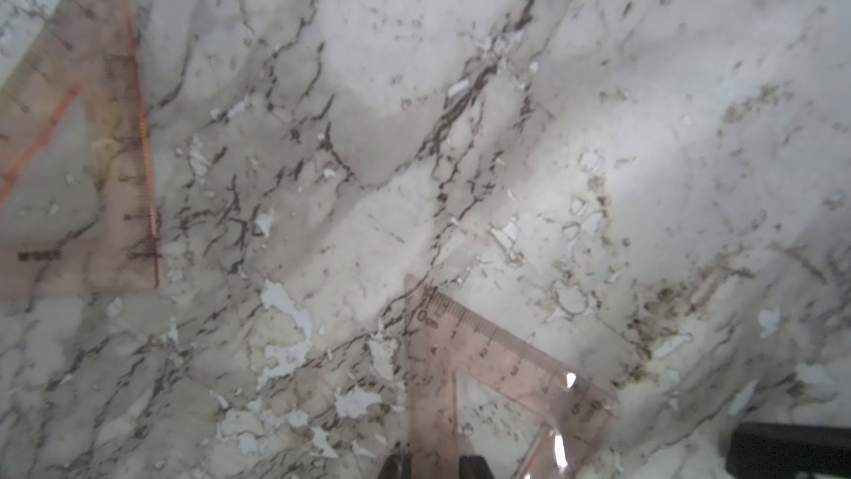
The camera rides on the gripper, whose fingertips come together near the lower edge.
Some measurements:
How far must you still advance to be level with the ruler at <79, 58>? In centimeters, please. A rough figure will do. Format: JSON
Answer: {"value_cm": 4}
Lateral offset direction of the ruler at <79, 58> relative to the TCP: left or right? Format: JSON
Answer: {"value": "left"}
